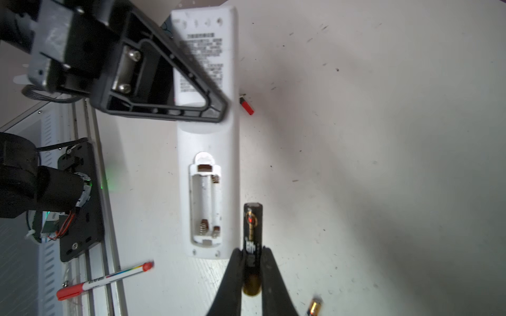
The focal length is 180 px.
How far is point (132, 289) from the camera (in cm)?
25.1
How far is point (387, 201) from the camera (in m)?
0.220
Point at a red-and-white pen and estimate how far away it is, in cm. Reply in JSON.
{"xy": [71, 291], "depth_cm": 25.4}
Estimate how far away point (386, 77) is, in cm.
27.5
